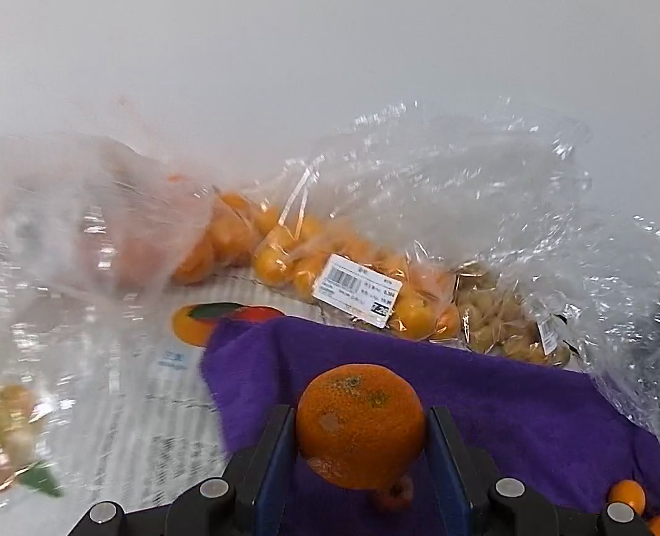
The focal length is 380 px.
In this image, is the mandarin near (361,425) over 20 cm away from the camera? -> no
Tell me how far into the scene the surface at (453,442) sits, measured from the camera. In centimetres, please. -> 9.0 cm
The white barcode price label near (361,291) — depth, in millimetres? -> 279 mm
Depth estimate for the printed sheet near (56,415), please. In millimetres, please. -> 157 mm
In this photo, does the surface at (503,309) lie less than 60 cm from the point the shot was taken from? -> yes
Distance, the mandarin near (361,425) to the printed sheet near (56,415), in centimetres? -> 17.1 cm
